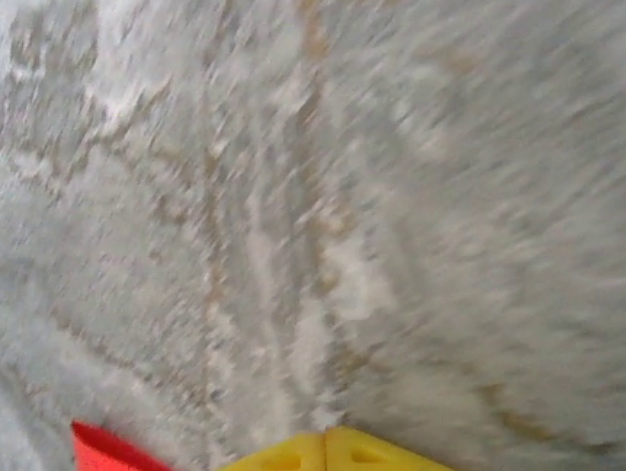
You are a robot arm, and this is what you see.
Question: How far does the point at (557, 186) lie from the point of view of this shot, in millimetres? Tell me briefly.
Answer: Looks like 64 mm.

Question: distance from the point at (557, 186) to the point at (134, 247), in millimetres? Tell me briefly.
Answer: 95 mm

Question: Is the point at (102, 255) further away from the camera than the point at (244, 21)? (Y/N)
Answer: Y.

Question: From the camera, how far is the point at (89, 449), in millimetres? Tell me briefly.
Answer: About 153 mm from the camera.

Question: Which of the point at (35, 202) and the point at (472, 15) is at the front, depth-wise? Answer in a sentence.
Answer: The closer one is the point at (472, 15).

